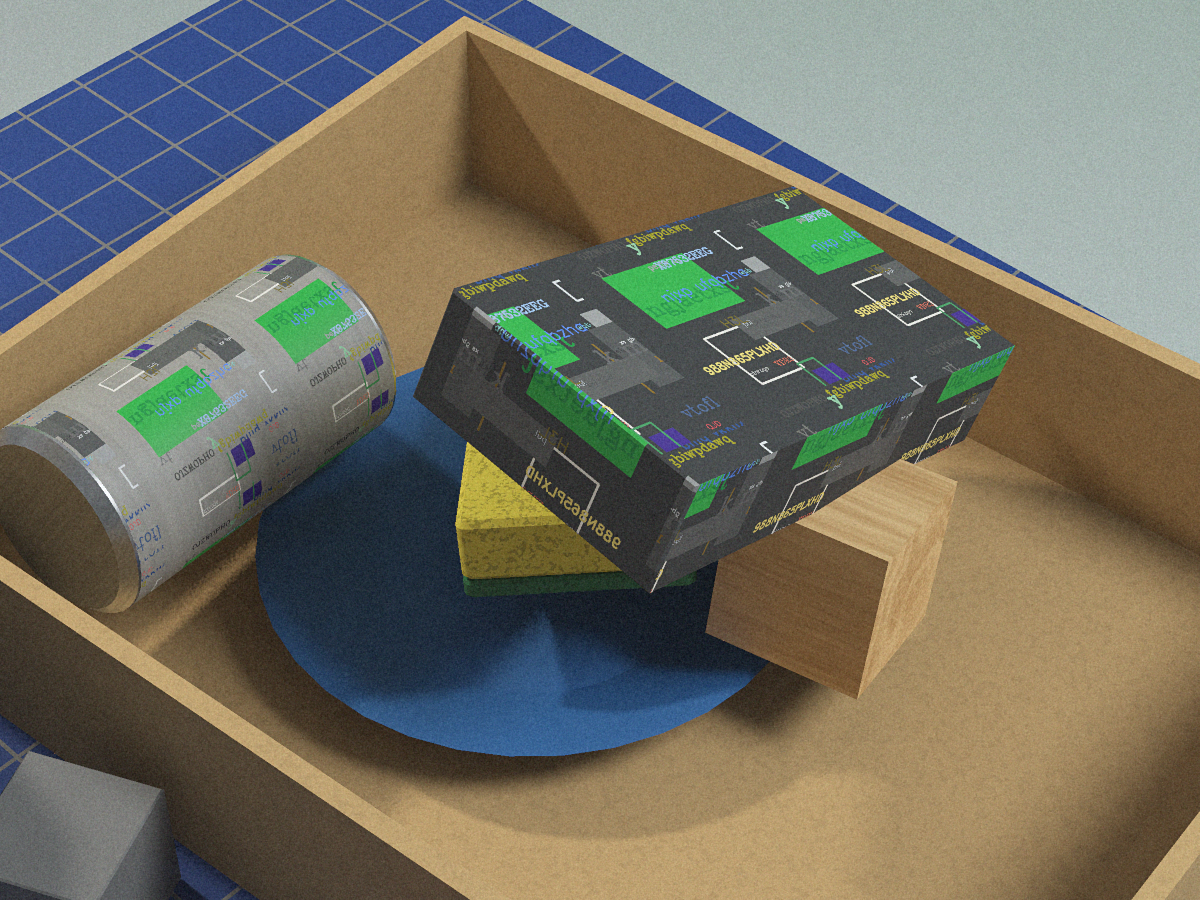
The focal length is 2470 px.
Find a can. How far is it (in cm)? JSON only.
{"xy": [193, 431], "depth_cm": 74.4}
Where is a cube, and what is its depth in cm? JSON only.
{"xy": [839, 580], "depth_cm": 72.4}
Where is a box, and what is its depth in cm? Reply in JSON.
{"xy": [707, 378], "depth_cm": 69.2}
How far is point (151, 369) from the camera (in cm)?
75.3
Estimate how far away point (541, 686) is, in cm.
77.8
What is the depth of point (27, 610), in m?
0.718
